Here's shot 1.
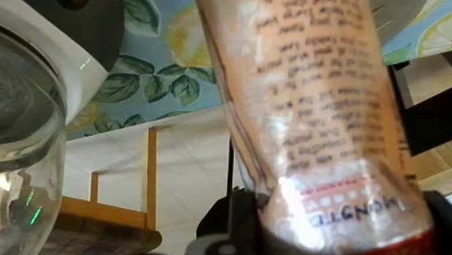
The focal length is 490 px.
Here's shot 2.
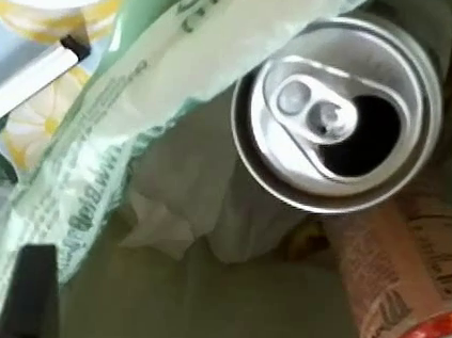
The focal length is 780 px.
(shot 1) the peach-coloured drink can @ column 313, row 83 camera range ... 5.5 inches
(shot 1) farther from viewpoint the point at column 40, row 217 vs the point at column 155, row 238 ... the point at column 155, row 238
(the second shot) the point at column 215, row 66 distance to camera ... 8.1 inches
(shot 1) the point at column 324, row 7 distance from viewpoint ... 5.7 inches
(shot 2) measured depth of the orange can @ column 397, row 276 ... 10.5 inches
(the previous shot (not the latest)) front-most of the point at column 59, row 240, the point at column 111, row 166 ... the point at column 59, row 240
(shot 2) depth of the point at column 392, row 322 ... 10.0 inches
